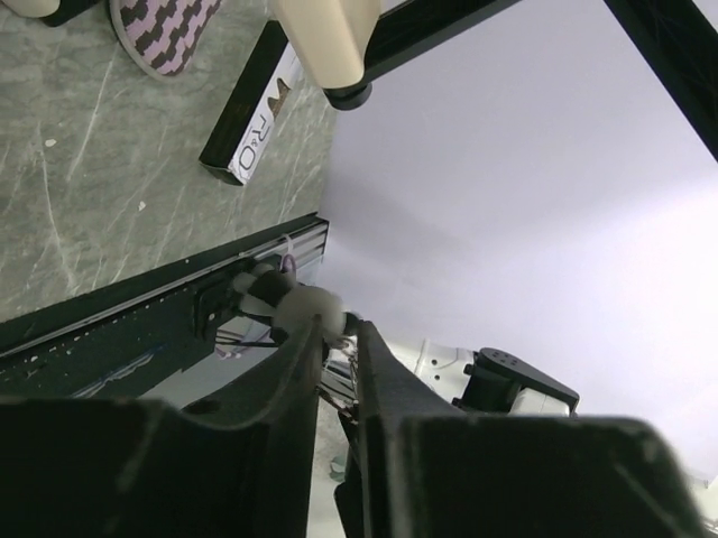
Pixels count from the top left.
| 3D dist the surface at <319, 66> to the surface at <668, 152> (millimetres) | 665 |
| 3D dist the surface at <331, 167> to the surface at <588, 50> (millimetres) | 455 |
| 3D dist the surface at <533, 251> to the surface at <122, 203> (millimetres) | 636 |
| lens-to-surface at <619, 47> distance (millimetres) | 631 |
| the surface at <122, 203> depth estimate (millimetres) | 396 |
